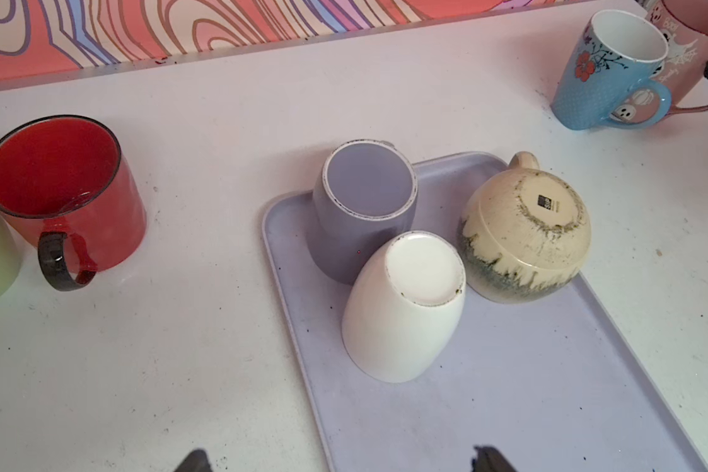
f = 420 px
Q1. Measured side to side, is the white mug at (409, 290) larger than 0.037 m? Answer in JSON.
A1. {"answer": true}

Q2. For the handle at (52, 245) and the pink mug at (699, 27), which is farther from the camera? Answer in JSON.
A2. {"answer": "pink mug"}

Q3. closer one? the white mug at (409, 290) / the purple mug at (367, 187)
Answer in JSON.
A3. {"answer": "white mug"}

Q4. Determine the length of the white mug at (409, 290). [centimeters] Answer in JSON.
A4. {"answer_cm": 11.4}

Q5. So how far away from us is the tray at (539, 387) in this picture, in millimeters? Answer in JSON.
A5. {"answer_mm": 344}

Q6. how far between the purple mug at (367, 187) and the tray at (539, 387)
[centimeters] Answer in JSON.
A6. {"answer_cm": 20.7}

